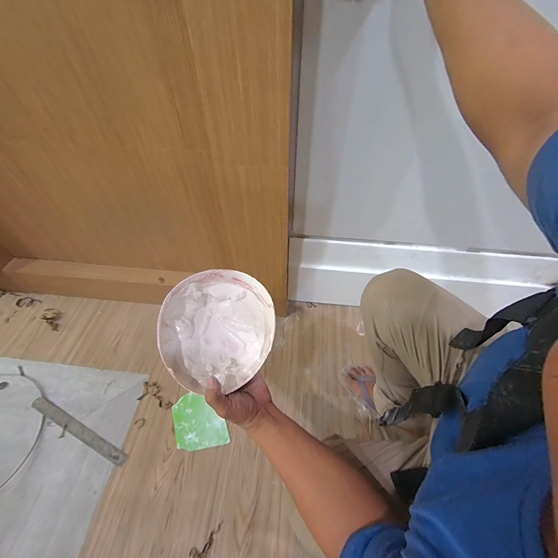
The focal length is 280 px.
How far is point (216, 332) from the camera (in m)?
0.478
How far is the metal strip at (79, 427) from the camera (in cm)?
75.5
